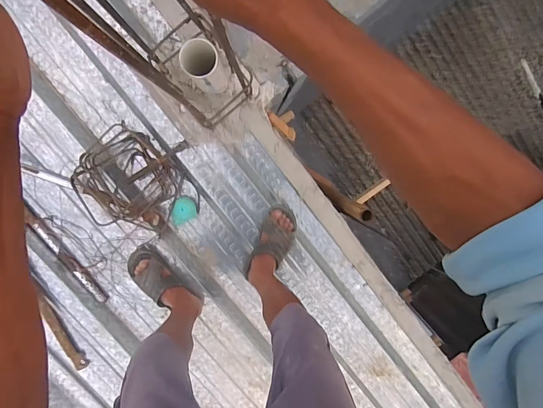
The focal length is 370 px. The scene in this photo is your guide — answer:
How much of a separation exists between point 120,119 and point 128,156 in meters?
0.12

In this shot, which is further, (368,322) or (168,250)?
(368,322)

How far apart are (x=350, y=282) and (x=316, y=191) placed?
335 mm

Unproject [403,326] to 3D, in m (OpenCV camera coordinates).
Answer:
(0.452, 0.421, 1.262)

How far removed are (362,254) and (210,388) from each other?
0.71 m

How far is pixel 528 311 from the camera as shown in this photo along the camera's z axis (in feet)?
0.69

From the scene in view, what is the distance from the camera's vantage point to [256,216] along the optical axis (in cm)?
113.6

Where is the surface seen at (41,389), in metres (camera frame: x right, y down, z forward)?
(-0.152, 0.122, 0.242)

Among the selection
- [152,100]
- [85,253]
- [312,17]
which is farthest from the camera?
[85,253]

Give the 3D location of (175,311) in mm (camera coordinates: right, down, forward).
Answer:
(-276, 310, 1059)

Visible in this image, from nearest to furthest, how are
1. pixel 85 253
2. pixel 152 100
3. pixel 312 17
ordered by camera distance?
pixel 312 17
pixel 152 100
pixel 85 253

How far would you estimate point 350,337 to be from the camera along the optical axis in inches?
48.71

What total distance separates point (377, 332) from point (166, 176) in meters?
0.88

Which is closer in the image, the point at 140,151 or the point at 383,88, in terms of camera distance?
the point at 383,88

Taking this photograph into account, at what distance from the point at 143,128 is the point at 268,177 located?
420 millimetres

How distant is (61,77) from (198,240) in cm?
64.4

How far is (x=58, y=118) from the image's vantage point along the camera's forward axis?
1.08m

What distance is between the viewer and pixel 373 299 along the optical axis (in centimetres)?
126.6

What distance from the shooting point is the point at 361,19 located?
1203mm

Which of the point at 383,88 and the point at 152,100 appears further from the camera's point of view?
the point at 152,100

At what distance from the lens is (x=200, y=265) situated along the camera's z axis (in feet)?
4.00

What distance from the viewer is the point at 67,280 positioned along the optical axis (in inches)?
46.56

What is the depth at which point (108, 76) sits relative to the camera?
1091 mm
